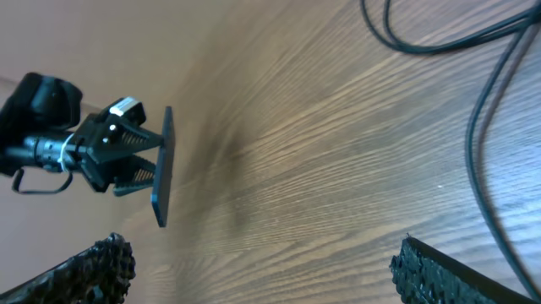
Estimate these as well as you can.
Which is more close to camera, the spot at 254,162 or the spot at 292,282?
spot at 292,282
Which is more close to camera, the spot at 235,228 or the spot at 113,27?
spot at 235,228
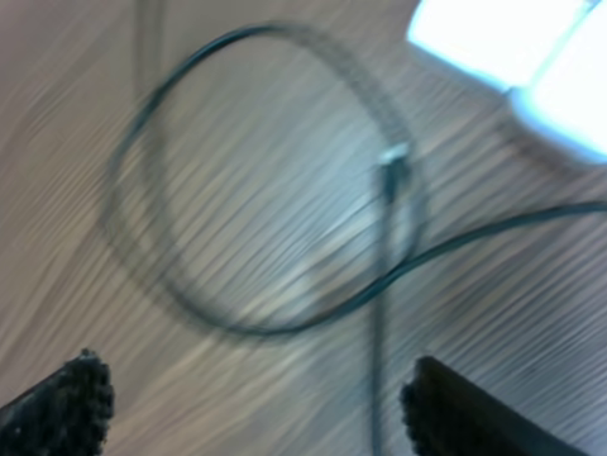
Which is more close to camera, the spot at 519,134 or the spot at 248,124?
spot at 519,134
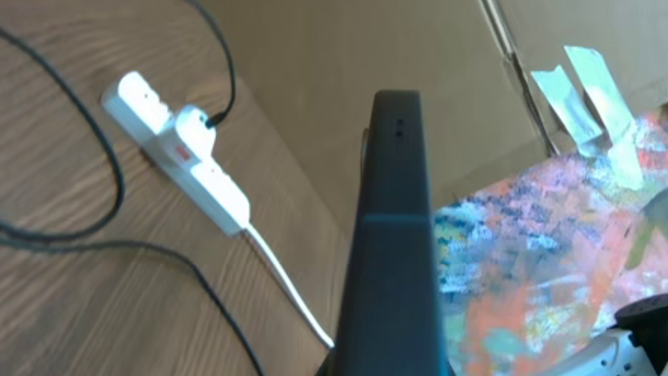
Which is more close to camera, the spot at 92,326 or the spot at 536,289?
spot at 92,326
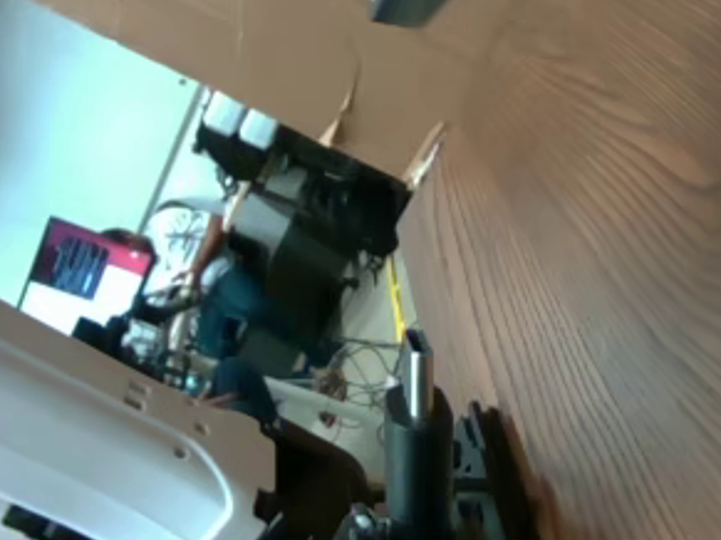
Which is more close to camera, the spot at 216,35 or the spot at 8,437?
spot at 8,437
